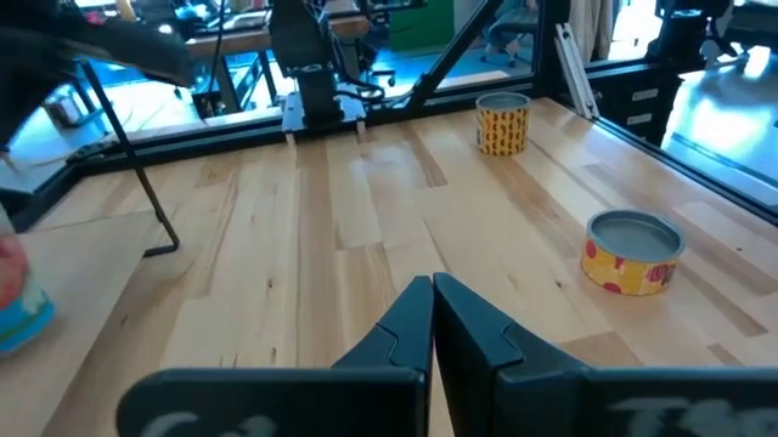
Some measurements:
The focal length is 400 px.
the yellow can near (501, 107) physical width (centimeters): 5.8
